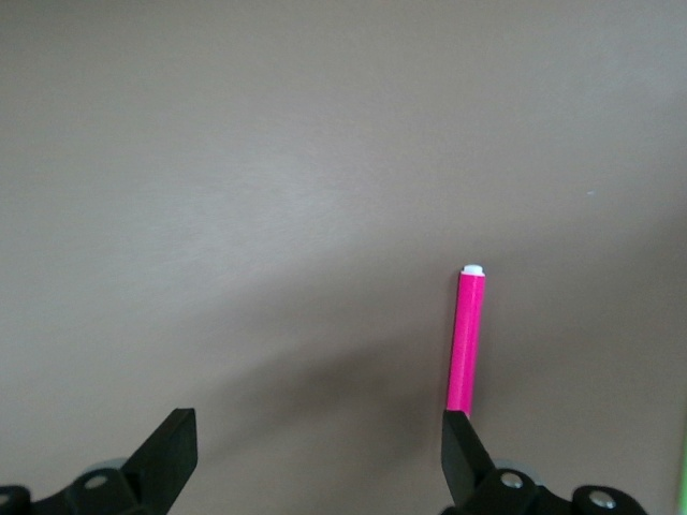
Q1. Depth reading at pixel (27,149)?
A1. 9.7 inches

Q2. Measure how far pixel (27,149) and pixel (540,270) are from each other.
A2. 13.0 inches

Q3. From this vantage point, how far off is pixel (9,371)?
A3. 9.8 inches

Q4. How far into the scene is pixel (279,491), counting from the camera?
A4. 10.5 inches

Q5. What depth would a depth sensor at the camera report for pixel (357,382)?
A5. 10.6 inches

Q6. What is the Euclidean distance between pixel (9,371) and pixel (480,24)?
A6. 14.4 inches

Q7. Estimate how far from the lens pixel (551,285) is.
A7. 11.0 inches

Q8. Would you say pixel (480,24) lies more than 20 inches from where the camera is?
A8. no

